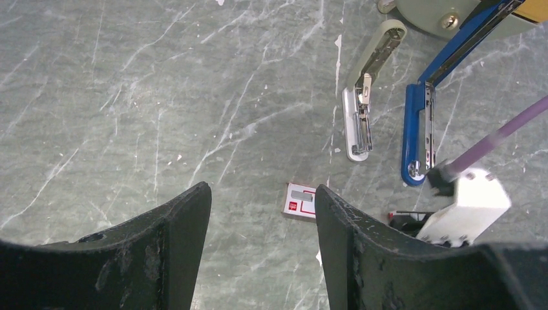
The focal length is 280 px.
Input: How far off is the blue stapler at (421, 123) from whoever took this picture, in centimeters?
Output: 39.4 cm
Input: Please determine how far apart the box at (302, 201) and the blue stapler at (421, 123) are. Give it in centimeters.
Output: 20.8 cm
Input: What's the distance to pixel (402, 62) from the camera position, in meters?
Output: 0.431 m
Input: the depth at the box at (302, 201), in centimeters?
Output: 34.3 cm
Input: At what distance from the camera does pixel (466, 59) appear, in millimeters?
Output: 462 mm
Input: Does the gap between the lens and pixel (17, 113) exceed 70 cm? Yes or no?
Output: no
